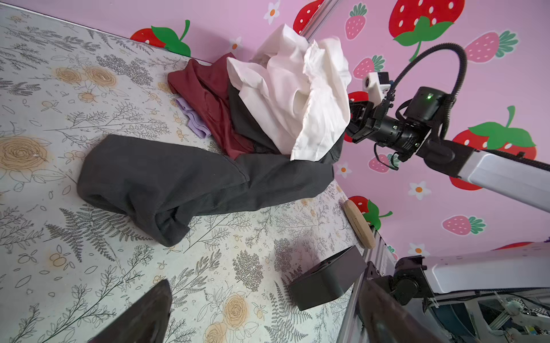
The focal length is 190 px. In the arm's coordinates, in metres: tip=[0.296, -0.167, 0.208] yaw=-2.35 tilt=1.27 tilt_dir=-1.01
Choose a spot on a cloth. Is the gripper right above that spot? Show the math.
Cloth: pixel (293, 82)
Where the gripper would land: (160, 331)
Offset right in the picture: about 0.065 m
Offset up in the picture: about 0.319 m
Picture right, in the arm's axes = (cos(yaw), sin(yaw)) = (cos(-2.35), sin(-2.35)) = (-0.703, -0.711)
Picture up, in the arm's axes = (-sin(yaw), cos(yaw)) = (0.711, -0.703)
Move = offset right * picture right + offset up * picture up = 0.065 * (-0.703, -0.711) + 0.319 * (0.711, -0.703) = (0.181, -0.270) m
New position = tip + move = (0.296, -0.167) + (0.181, -0.270) = (0.477, -0.437) m
Length of the move = sqrt(0.181^2 + (-0.270)^2) = 0.325 m
Lined up (within 0.02 m)? 0.325 >= 0.02, so no
